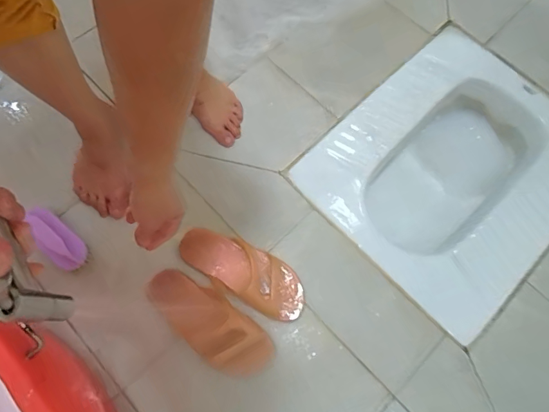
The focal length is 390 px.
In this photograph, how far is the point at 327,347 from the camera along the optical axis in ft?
2.141

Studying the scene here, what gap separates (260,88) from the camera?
2.565ft

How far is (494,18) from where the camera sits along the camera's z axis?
0.878 m

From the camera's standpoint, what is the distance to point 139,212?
15.83 inches

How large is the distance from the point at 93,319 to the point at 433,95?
0.762m

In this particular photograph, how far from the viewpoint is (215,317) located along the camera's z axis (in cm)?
62.3

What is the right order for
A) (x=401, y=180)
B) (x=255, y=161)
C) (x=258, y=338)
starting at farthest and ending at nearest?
1. (x=401, y=180)
2. (x=255, y=161)
3. (x=258, y=338)

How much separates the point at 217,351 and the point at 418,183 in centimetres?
58.2

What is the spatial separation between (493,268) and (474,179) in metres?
0.211

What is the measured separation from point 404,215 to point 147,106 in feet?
2.389

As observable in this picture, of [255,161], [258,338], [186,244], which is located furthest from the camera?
[255,161]

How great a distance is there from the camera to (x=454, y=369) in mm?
668

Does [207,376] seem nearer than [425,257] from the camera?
Yes

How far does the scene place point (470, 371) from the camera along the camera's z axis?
660 mm

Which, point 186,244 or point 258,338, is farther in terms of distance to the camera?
point 186,244

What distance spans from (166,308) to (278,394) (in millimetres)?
222

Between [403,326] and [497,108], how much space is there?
0.504m

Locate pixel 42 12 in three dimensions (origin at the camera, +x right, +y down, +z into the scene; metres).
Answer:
(-0.294, -0.245, 0.479)

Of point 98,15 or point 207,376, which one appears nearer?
point 98,15

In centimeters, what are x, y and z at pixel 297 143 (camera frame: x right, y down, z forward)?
(4.4, -12.1, 75.9)

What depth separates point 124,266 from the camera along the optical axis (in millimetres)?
660

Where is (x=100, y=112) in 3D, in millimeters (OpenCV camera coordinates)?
(-295, -157, 650)

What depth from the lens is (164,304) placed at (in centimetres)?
63.9
